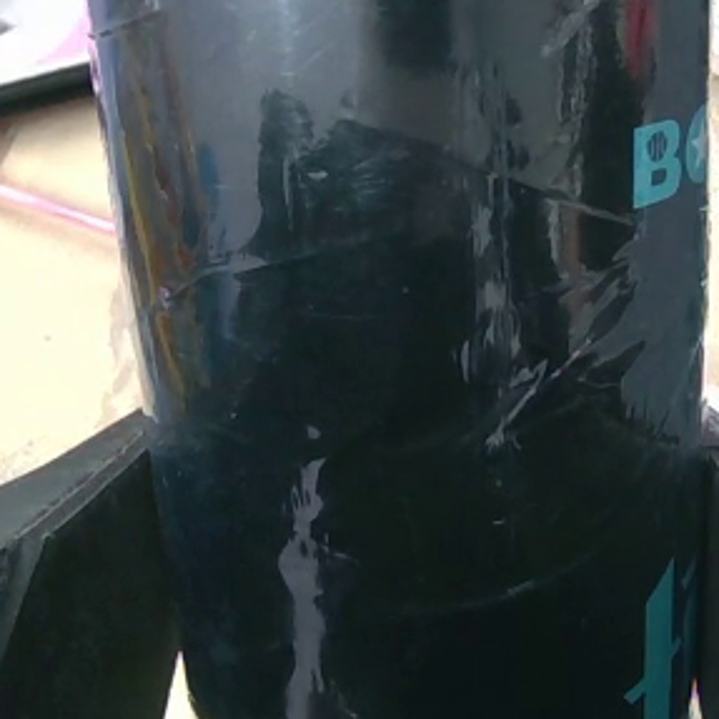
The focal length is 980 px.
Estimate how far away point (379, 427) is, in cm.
8.7
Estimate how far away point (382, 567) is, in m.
0.09
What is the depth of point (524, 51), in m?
0.08
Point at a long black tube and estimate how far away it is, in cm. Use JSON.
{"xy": [404, 98], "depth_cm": 7.9}
